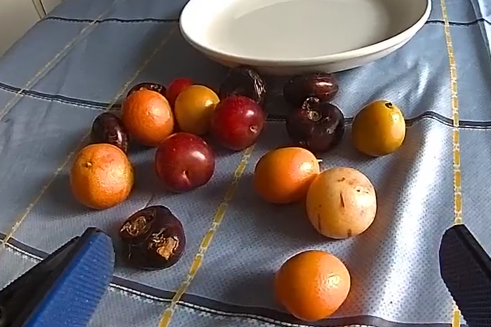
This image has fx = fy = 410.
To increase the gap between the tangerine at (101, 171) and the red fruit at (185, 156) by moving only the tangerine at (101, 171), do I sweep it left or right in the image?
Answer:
left
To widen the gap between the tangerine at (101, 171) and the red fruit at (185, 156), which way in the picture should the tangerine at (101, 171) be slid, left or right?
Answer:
left
